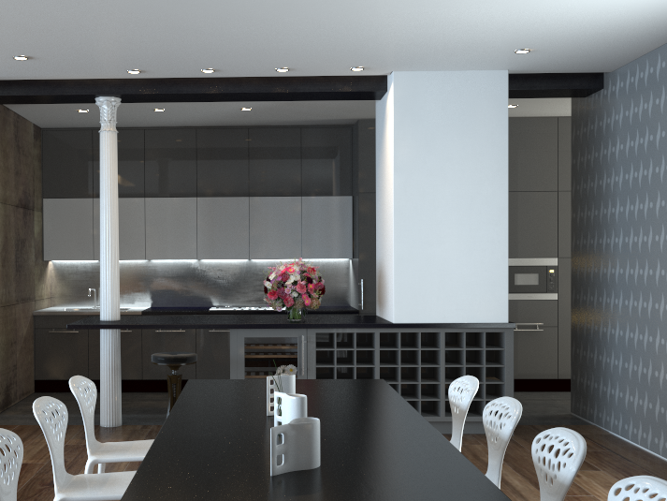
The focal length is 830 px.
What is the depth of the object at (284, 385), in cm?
395.8
